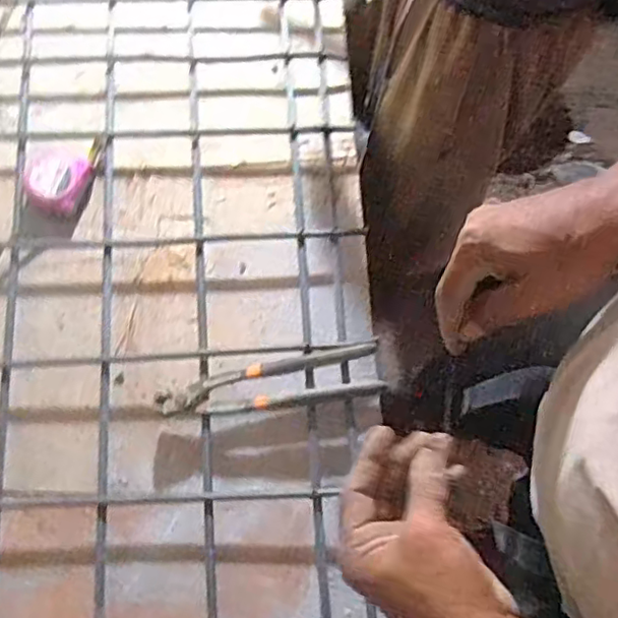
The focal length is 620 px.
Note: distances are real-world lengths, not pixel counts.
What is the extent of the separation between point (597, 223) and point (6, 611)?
595 millimetres

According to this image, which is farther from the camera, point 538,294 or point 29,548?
point 29,548

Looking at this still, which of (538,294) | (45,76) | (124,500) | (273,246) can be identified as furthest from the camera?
(45,76)

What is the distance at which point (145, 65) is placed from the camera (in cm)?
75.1

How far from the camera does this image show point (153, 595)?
0.584 metres

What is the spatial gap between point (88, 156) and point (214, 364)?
11.31 inches

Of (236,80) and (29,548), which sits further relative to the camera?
(236,80)

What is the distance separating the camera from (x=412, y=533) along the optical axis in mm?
378

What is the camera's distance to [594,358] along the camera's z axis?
36.6cm

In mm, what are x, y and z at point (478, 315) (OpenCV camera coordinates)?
(116, 5, 426)

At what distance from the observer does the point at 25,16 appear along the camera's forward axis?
789 millimetres

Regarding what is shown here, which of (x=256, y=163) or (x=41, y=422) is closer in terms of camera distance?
(x=41, y=422)

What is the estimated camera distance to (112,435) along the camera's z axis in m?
0.640

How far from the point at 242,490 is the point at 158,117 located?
17.97 inches

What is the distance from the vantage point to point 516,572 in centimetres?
52.3

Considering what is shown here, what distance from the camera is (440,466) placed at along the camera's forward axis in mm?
422

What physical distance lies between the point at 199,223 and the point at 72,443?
10.75 inches

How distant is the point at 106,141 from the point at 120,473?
0.373 m

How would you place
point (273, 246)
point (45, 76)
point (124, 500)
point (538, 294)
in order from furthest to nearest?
point (45, 76), point (273, 246), point (124, 500), point (538, 294)

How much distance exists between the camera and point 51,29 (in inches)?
31.39

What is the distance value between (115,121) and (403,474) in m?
0.557

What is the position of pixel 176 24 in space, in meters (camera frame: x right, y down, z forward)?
(-0.172, -0.369, 0.810)

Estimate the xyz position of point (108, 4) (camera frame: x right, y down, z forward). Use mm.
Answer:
(-255, -387, 791)
